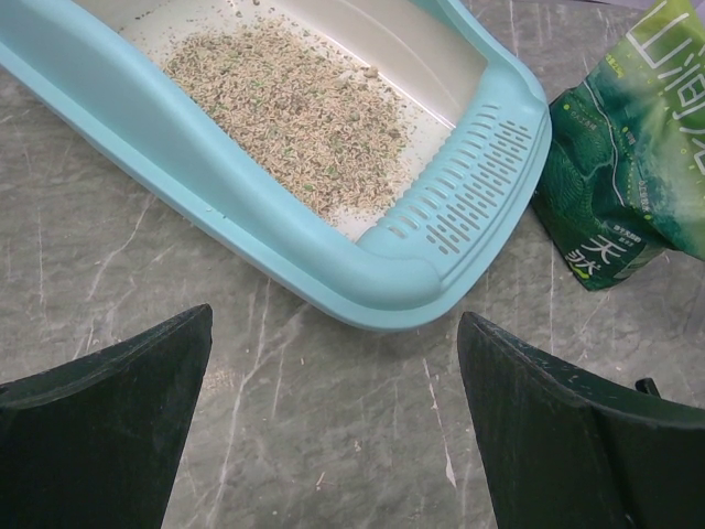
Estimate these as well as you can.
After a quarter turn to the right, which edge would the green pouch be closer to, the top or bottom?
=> bottom
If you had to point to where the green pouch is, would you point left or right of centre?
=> right
